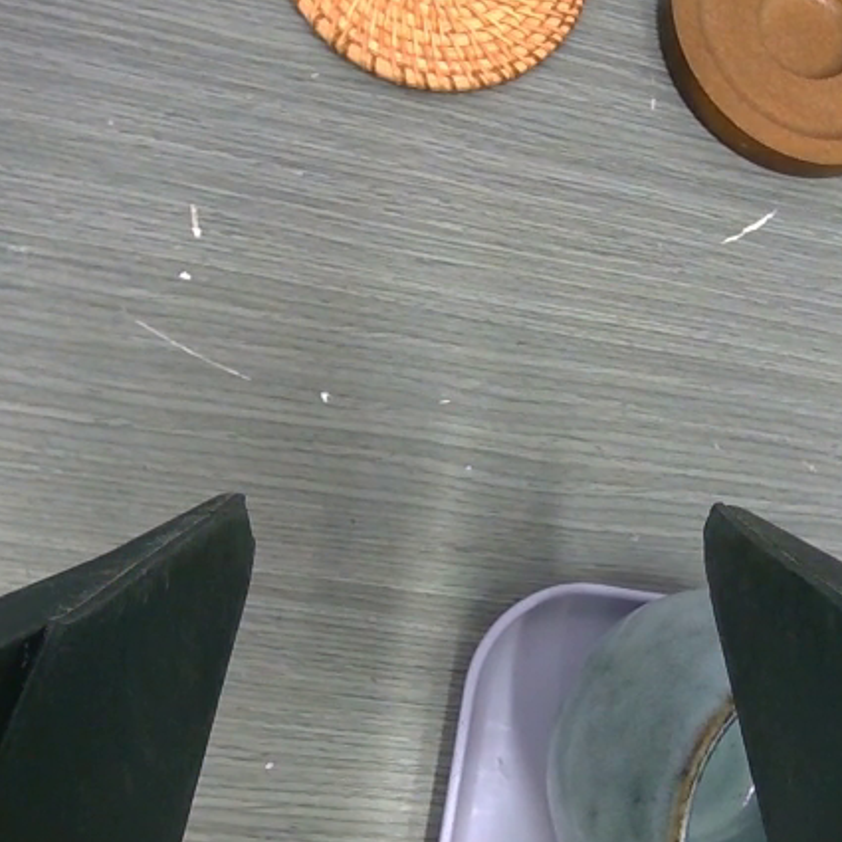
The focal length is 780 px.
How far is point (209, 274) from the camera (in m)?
0.24
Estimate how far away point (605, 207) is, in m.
0.26
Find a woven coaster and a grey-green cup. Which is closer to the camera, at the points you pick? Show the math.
Woven coaster: at (432, 8), depth: about 25.7 cm
Grey-green cup: at (644, 751), depth: about 16.1 cm
Compare the depths: 16.1 < 25.7
Closer to the camera: grey-green cup
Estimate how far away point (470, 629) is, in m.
0.23
